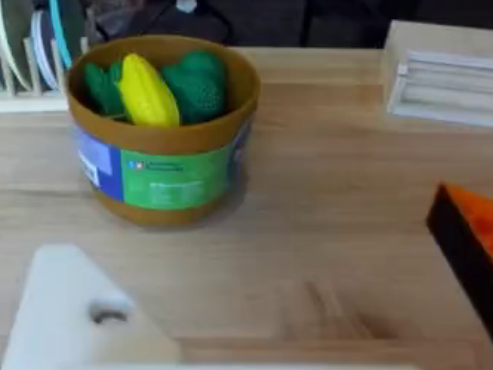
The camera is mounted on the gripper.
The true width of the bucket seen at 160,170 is 0.117 m.
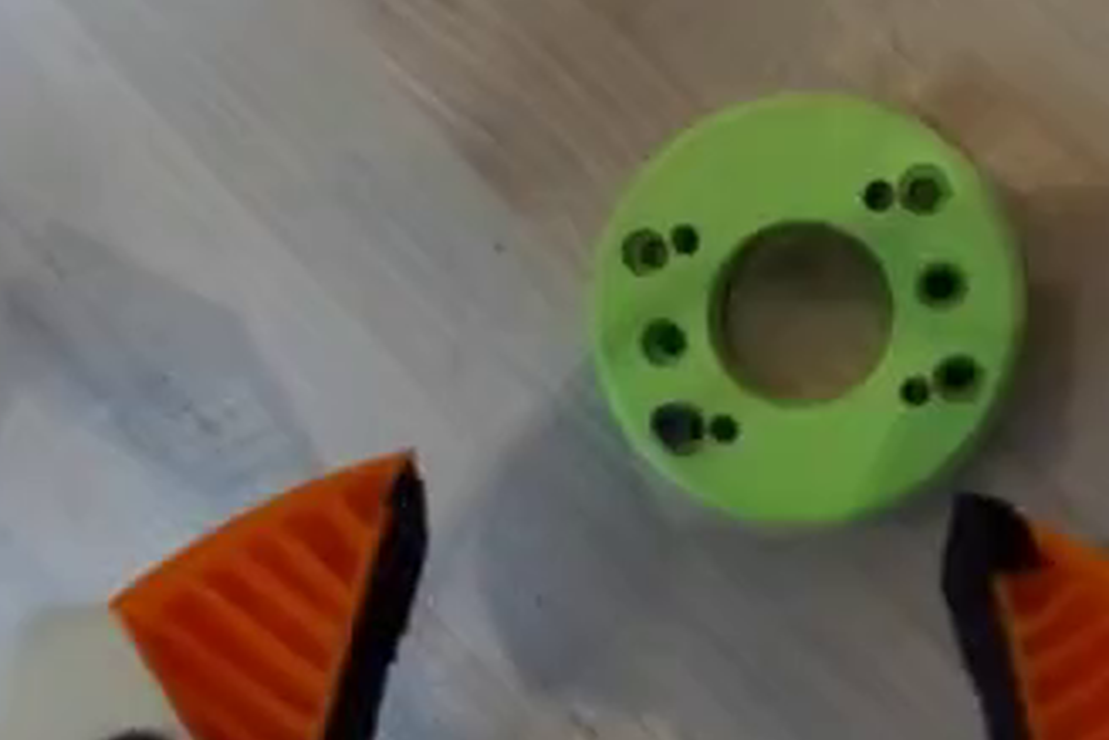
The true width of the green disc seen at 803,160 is 0.087 m.
